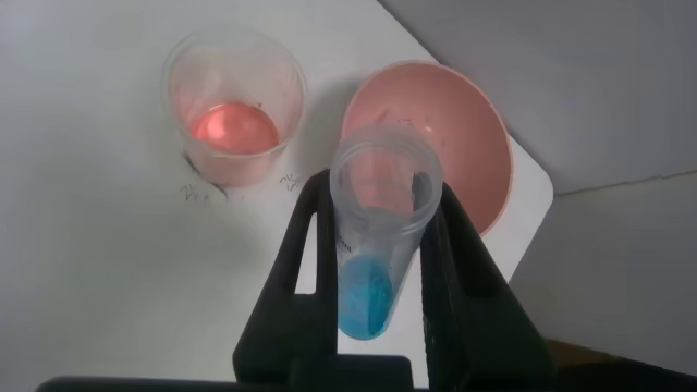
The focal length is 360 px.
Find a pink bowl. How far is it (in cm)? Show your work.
Pixel: (417, 94)
Edge pixels: (367, 81), (511, 182)
Span in pixels = sqrt((511 - 367)**2 + (182 - 81)**2) = 176 px
Real span ~ 14.5 cm
Distance from the camera = focal length * real span / span in pixels = 360 * 14.5 / 176 = 29.7 cm
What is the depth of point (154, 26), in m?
0.290
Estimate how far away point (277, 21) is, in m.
0.326
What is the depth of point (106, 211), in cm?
26.0
